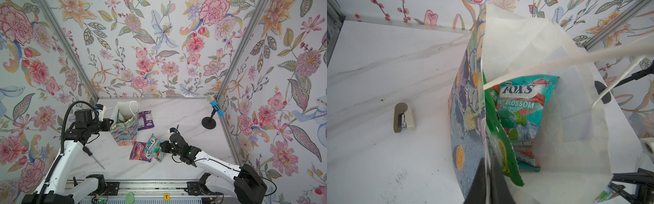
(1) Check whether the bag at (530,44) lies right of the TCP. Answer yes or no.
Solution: Yes.
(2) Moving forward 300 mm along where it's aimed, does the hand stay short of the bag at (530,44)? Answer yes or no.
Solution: No.
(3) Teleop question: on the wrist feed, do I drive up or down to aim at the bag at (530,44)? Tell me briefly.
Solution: Up, in the image.
